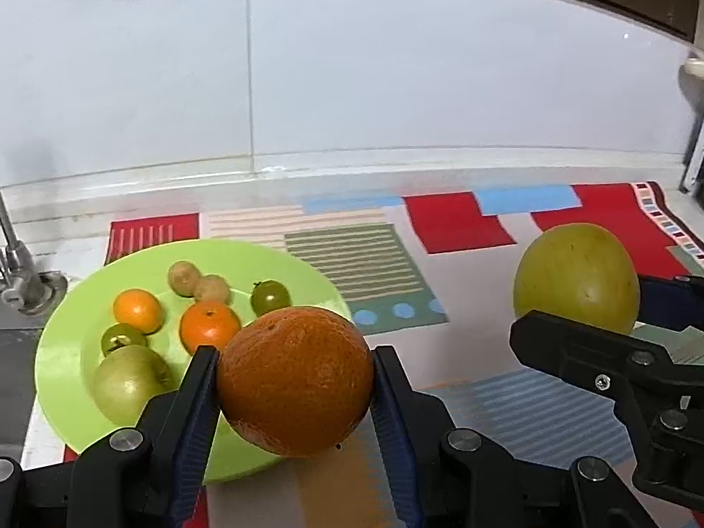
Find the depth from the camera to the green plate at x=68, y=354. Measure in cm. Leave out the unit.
26.6
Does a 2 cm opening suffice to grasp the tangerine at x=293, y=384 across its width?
no
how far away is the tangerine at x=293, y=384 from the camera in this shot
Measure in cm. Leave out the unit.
9.5
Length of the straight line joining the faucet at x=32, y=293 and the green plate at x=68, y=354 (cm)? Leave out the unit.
11.4
